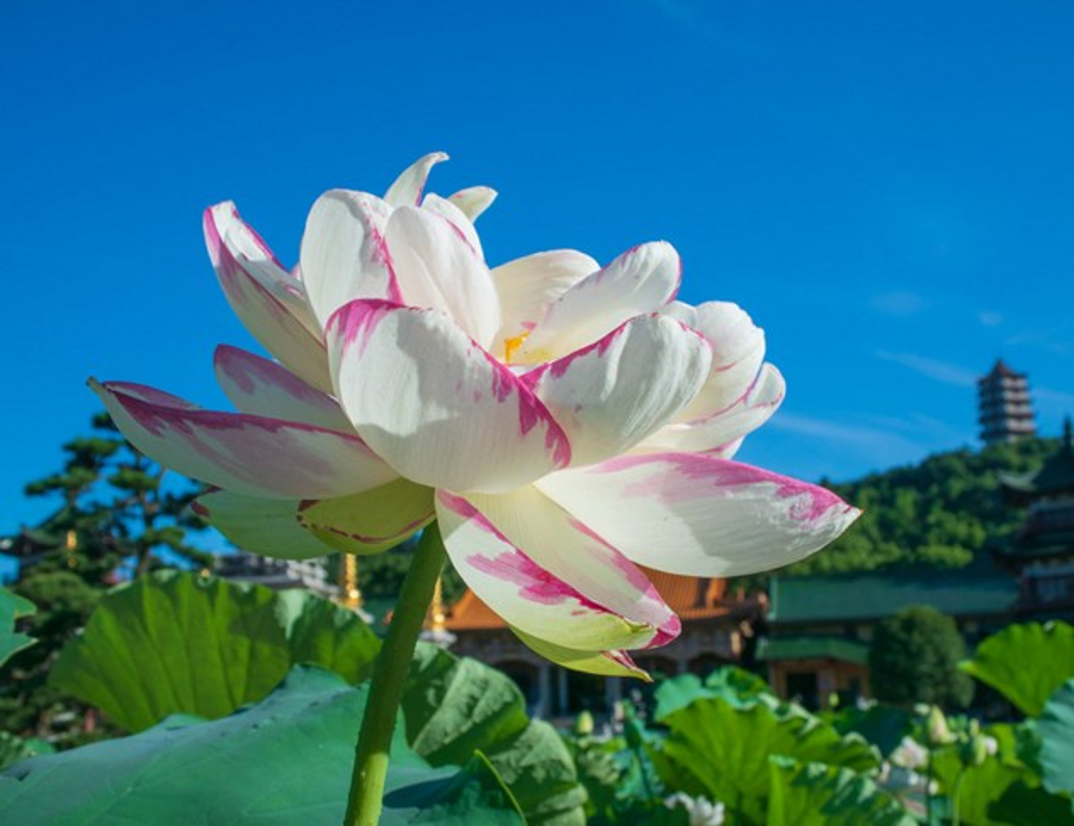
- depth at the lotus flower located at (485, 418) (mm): 510
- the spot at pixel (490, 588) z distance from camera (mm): 510
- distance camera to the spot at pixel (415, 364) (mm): 510
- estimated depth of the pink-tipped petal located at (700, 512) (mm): 512
